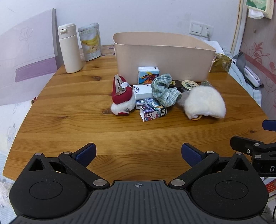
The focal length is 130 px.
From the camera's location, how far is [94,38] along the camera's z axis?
0.47 m

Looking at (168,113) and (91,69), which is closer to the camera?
(168,113)

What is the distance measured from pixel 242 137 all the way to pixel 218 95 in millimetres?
157

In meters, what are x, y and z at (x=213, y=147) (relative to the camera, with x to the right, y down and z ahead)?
(0.144, 0.068, 0.215)

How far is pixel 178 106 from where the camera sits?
0.30m

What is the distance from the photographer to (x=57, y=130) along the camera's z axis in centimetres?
23.9

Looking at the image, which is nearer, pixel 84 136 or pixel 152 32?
pixel 84 136

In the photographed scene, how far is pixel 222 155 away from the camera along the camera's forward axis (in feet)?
0.66

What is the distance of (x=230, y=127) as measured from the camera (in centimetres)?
25.2

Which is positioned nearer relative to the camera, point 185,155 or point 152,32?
point 185,155

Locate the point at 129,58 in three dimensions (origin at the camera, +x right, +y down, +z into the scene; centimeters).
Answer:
(-1.8, -12.2, 28.3)

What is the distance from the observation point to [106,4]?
513 millimetres

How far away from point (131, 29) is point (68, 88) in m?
0.51

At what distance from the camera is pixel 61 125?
0.25 meters

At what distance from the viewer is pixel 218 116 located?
0.24 metres

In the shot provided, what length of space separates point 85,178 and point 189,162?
0.311 ft

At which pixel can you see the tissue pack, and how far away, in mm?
(148, 75), 296 mm

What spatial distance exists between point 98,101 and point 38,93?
2.136 feet

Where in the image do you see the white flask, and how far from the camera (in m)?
(69, 47), 0.357 m
